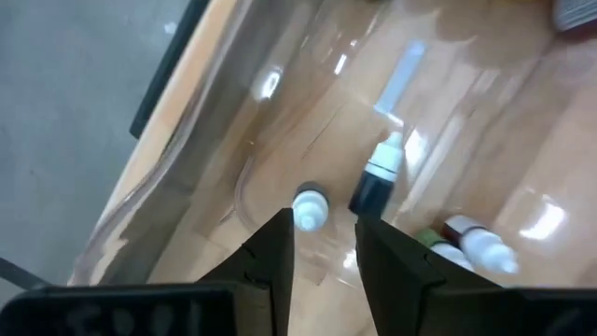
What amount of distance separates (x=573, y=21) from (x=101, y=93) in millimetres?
1204

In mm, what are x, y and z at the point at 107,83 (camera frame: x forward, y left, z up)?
(1008, 652, 294)

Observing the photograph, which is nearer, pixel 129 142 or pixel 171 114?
pixel 171 114

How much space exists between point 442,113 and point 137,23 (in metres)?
1.097

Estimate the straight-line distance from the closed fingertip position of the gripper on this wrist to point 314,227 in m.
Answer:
0.030

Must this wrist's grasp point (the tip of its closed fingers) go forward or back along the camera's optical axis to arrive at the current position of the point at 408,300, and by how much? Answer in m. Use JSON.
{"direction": "back", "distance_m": 0.043}

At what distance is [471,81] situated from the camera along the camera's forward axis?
0.165 m

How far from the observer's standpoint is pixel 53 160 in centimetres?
106.6

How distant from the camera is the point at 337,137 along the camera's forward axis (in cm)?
17.2

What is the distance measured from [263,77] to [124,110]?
1.040m

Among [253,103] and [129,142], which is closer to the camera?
[253,103]

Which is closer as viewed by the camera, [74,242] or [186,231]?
[186,231]

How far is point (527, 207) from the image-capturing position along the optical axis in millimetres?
174

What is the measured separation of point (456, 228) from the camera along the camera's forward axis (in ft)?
0.534

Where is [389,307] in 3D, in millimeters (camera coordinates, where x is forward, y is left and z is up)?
(76, -22, -34)

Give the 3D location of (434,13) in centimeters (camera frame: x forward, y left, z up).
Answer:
(16.1, -7.2, 8.5)

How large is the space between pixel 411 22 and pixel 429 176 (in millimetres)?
85

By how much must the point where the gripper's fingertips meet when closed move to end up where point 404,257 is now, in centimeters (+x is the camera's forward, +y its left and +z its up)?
(-3.8, -1.4, -0.1)

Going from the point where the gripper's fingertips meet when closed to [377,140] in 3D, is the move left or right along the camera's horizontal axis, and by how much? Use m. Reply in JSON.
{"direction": "right", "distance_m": 0.033}

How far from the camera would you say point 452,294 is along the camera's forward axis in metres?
0.052

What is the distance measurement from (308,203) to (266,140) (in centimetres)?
5.4

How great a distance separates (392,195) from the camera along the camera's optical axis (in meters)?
0.176

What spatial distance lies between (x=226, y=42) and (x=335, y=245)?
0.421 feet

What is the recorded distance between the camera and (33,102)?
1035 millimetres

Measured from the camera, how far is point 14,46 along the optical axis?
3.296 ft
